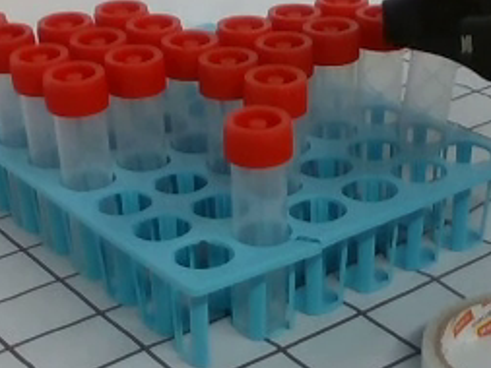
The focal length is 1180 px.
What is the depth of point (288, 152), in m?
0.501
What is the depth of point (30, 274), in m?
0.612
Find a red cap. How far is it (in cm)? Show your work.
Pixel: (259, 142)
Opposite edges: (224, 136), (294, 136)
Size in the image = 294 - 224 = 70 px
True size ≈ 2.9 cm
Depth = focal length × true size / size in the image = 1180 × 2.9 / 70 = 48.9 cm
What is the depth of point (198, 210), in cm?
56.9
